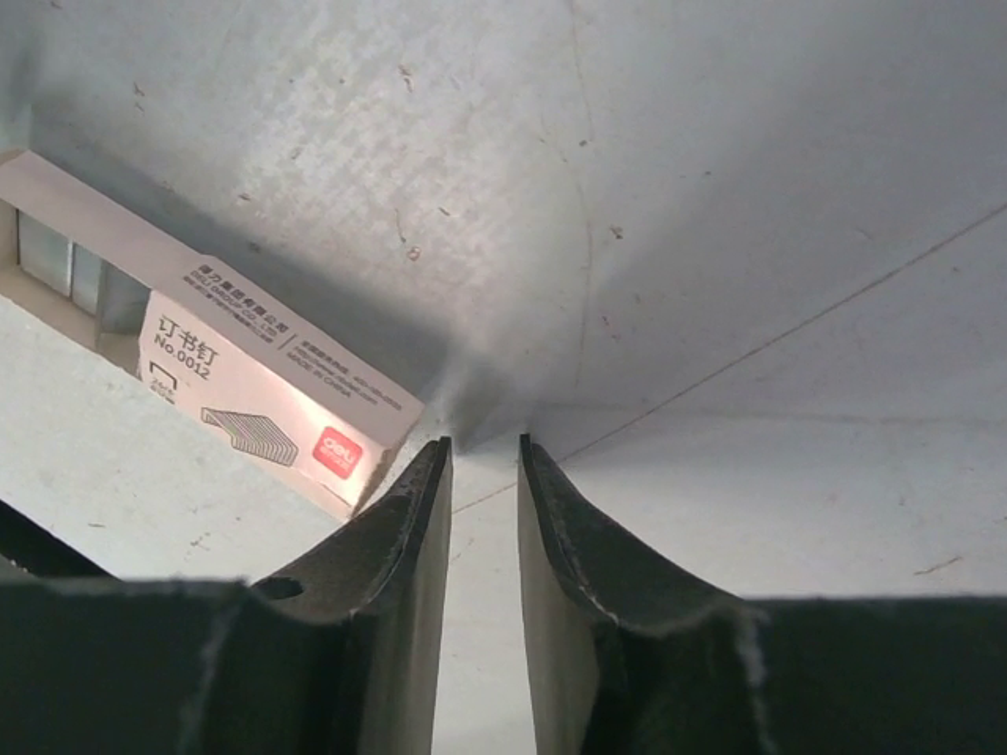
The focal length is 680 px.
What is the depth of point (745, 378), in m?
0.124
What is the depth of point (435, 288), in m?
0.129
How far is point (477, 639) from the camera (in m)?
0.206
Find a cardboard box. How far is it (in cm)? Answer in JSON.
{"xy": [269, 384], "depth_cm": 12.6}
